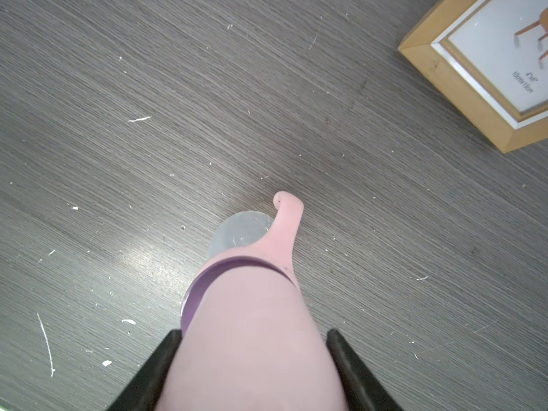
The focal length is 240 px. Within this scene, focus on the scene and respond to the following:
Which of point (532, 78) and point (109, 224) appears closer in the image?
point (532, 78)

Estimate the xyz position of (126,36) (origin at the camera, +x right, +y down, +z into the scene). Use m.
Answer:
(-0.146, -0.155, 0.222)

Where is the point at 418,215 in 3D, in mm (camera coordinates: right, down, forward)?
(150, 10, 259)

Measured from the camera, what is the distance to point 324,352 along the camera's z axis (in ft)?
0.279

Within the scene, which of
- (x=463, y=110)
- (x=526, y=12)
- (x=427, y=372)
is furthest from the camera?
(x=427, y=372)

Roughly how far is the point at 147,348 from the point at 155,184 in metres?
0.181

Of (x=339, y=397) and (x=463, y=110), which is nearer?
(x=339, y=397)

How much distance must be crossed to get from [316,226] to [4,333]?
1.275 feet

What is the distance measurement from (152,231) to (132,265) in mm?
44

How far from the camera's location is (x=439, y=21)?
19.9 cm

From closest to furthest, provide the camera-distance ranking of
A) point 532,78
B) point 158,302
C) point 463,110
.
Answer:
point 532,78 < point 463,110 < point 158,302

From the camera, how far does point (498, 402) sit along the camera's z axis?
0.960 feet

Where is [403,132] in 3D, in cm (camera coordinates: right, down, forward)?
(12.8, -6.8, 24.7)

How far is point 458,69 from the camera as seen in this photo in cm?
21.7

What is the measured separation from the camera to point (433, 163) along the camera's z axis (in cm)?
25.3

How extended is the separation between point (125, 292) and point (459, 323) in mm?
377

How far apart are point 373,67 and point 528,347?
1.097 feet

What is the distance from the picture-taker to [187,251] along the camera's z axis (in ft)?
0.828

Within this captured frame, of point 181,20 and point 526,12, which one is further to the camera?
point 181,20

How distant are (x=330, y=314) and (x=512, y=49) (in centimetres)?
26.3

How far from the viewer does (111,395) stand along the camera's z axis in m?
0.271

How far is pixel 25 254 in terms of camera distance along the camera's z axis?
0.801 feet

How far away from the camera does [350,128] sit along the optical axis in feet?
0.801
